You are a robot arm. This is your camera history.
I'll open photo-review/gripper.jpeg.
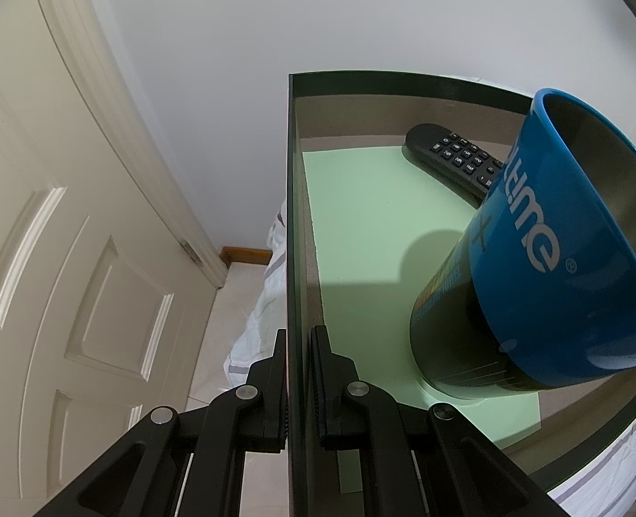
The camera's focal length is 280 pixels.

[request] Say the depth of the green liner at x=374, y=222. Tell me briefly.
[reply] It's 7.4 inches away.
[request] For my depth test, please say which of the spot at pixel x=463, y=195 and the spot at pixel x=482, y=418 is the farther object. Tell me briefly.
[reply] The spot at pixel x=463, y=195, by depth.
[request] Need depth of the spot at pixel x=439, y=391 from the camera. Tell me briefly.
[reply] It's roughly 5.0 inches from the lens.
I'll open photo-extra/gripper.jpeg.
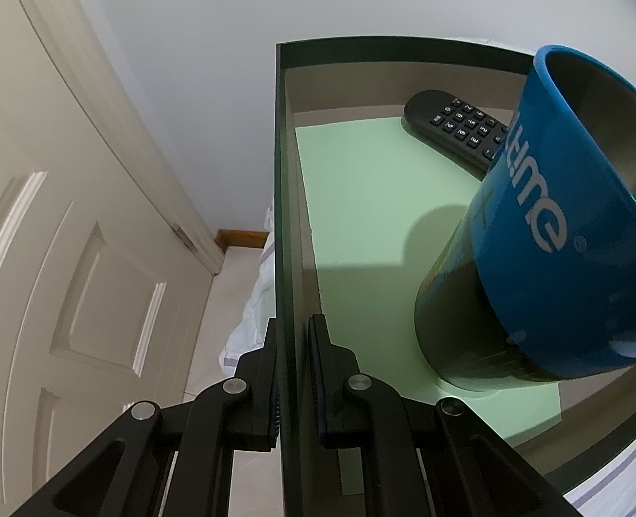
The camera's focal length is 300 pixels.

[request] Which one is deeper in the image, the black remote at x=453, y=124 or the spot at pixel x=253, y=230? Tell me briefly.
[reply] The spot at pixel x=253, y=230 sits farther back.
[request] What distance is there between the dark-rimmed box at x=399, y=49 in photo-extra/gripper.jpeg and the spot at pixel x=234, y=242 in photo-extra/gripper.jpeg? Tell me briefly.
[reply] Somewhere around 42.9 inches.
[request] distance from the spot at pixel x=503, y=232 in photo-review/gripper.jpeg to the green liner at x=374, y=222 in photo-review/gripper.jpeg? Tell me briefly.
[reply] I get 5.4 inches.
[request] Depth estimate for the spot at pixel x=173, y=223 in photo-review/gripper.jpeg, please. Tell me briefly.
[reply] The camera is 32.9 inches from the spot at pixel x=173, y=223 in photo-review/gripper.jpeg.
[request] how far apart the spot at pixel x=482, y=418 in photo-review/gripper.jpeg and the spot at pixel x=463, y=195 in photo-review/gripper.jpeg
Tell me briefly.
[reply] ~6.2 inches
